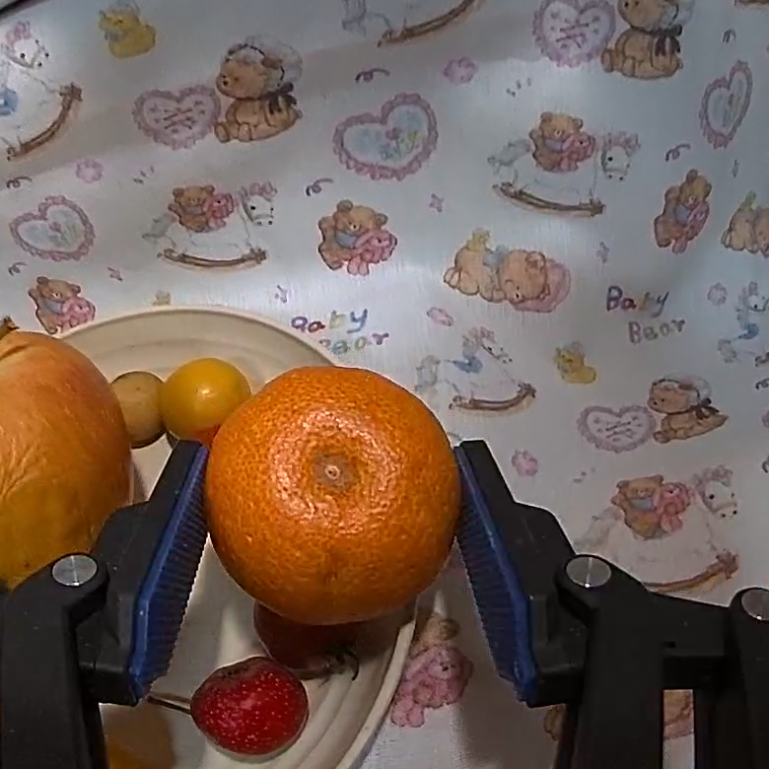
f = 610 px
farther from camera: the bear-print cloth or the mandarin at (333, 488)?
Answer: bear-print cloth
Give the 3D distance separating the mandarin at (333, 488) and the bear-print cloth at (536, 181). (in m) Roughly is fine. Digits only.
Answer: 0.15
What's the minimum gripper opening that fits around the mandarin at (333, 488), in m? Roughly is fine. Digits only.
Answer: 0.05
